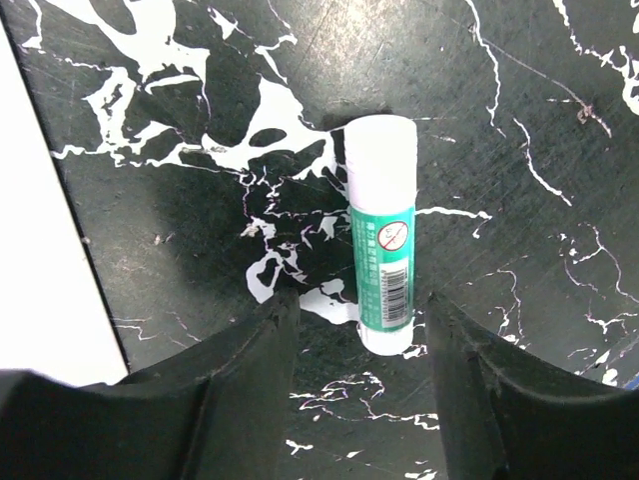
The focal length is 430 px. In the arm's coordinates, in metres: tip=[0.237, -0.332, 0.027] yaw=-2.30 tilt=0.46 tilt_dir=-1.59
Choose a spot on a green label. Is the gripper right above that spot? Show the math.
Green label: pixel (384, 232)
Going straight down, the gripper lands at: (359, 295)
Error right in the picture ~ 0.004 m
Error up in the picture ~ 0.030 m
Picture right, in the arm's axes = (cos(yaw), sin(yaw)) = (cos(-2.30), sin(-2.30)) = (-0.666, -0.746)
Picture up, in the arm's axes = (-sin(yaw), cos(yaw)) = (0.746, -0.666)
Move = error right * picture right + error up * picture up = 0.004 * (-0.666, -0.746) + 0.030 * (0.746, -0.666) = (0.020, -0.023) m
Target = tip + move = (0.237, -0.332) + (0.020, -0.023) = (0.257, -0.355) m
Distance to move = sqrt(0.020**2 + (-0.023)**2) = 0.030 m
Lined up (within 0.02 m)? 0.030 >= 0.02, so no
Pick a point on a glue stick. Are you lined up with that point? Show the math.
Glue stick: pixel (381, 147)
Going straight down, the gripper lands at: (359, 295)
Error right in the picture ~ 0.003 m
Error up in the picture ~ 0.056 m
Picture right, in the arm's axes = (cos(yaw), sin(yaw)) = (cos(-2.30), sin(-2.30)) = (-0.666, -0.746)
Picture up, in the arm's axes = (-sin(yaw), cos(yaw)) = (0.746, -0.666)
Move = error right * picture right + error up * picture up = 0.003 * (-0.666, -0.746) + 0.056 * (0.746, -0.666) = (0.040, -0.040) m
Target = tip + move = (0.237, -0.332) + (0.040, -0.040) = (0.277, -0.372) m
Distance to move = sqrt(0.040**2 + (-0.040)**2) = 0.057 m
Lined up (within 0.02 m)? 0.057 >= 0.02, so no
